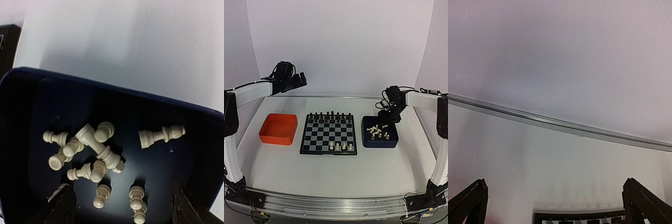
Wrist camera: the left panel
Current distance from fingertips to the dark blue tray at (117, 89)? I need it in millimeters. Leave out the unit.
66
